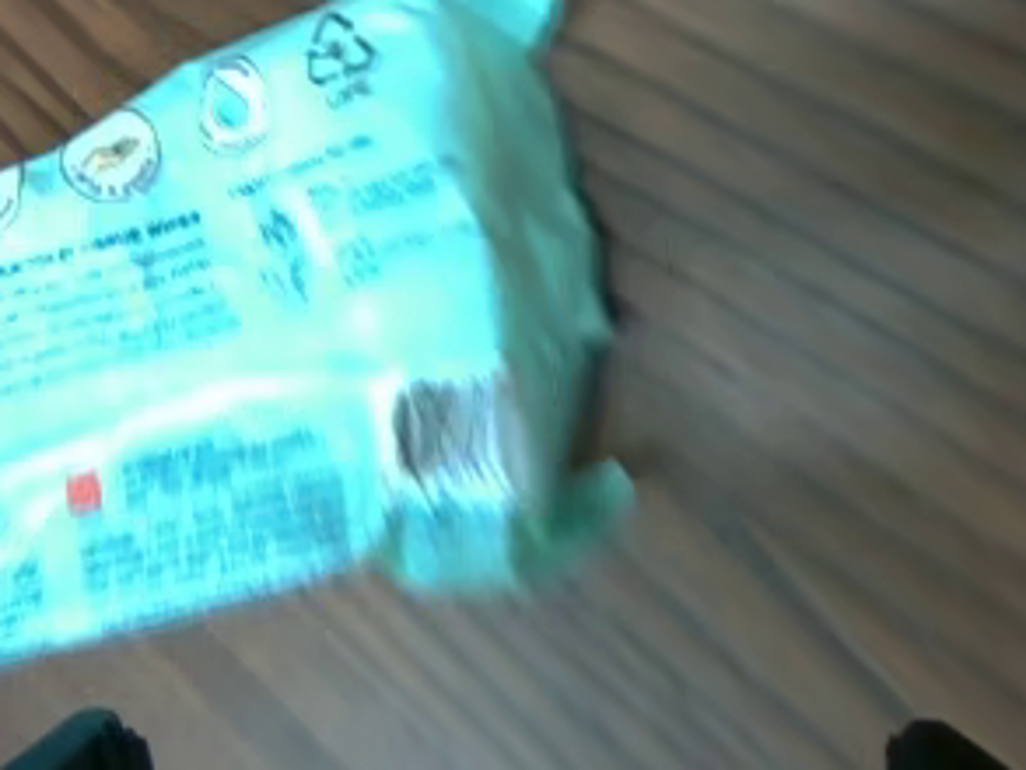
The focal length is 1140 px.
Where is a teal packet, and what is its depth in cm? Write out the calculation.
Location: (194, 362)
Endpoints: (157, 87), (236, 599)
Apparent size = sqrt((236 - 157)**2 + (599 - 87)**2) = 518 px
Physical size ~ 6.6 cm
Distance from the camera = focal length * physical size / apparent size = 1140 * 6.6 / 518 = 14.5 cm
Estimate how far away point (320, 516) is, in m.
0.143
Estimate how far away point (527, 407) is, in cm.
13.4
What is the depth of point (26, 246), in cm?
14.9
